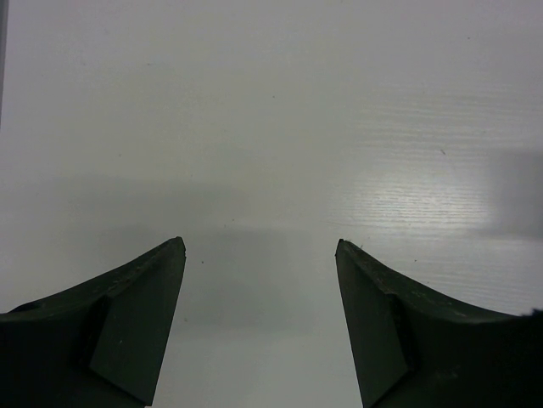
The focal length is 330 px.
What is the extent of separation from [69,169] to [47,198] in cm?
3.0

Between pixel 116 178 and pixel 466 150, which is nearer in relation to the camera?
pixel 466 150

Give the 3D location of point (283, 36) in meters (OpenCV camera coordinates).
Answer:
(0.007, -0.131, 0.260)

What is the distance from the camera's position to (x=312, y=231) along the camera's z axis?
10.01 inches

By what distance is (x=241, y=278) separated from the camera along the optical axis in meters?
0.26

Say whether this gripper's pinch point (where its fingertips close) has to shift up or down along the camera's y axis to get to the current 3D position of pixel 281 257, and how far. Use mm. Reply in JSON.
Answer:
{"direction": "down", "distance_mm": 22}

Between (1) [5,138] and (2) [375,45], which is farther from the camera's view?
(1) [5,138]

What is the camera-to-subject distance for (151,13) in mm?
269

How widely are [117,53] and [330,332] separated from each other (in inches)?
11.05

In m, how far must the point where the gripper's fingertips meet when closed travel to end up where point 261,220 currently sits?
0.11

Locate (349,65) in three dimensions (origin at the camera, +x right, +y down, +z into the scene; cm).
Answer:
(5.8, -10.7, 25.5)

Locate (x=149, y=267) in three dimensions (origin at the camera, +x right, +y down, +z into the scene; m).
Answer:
(-0.041, 0.021, 0.108)

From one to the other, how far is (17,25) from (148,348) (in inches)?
12.42

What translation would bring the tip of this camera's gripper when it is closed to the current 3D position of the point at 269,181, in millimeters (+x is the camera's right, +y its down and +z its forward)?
(3, -36, 109)

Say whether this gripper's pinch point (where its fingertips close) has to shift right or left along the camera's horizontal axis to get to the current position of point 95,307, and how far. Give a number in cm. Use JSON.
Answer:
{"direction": "left", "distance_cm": 3.5}

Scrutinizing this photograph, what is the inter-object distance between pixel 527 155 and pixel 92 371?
0.29 metres

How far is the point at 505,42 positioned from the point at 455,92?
0.05 meters

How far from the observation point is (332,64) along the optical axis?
0.840 feet

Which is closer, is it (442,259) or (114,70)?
(442,259)

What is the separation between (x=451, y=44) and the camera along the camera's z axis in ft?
0.82

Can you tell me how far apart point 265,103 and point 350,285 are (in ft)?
0.58

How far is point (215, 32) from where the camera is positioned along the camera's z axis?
0.26 m

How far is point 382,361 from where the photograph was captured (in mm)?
89

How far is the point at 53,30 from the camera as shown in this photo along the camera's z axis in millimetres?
276

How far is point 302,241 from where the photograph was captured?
0.26m
